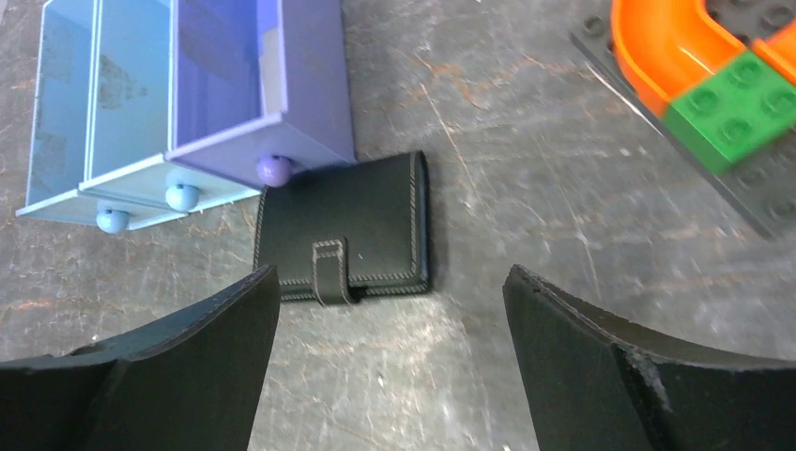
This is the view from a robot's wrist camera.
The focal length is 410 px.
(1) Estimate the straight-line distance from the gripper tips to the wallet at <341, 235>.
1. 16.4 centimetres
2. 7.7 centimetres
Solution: 2
